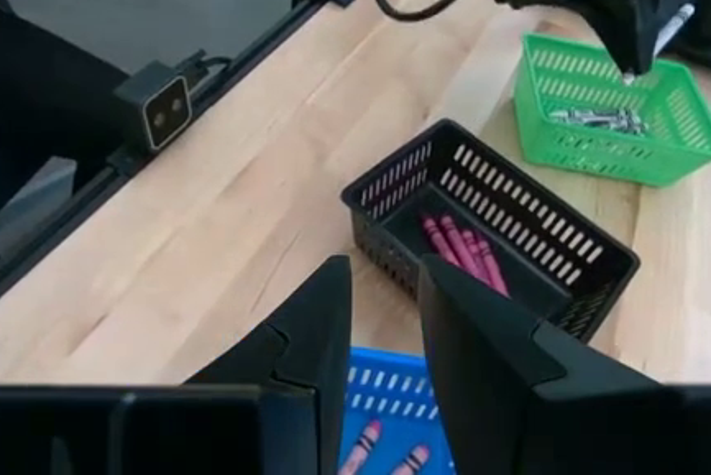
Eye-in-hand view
**Moving the magenta crayon near (432, 229) toward the green tray near (567, 79): is that a move to the left or to the right in this view?
(A) right (B) left**
(A) right

**The green tray near (567, 79) won't move. To reach it, does the magenta crayon near (432, 229) go up or down in the image?
(A) down (B) up**
(B) up

**Would the fingertips end up short of the magenta crayon near (432, 229) if the gripper moved forward exactly 40 centimetres?
(A) Yes (B) No**
(B) No

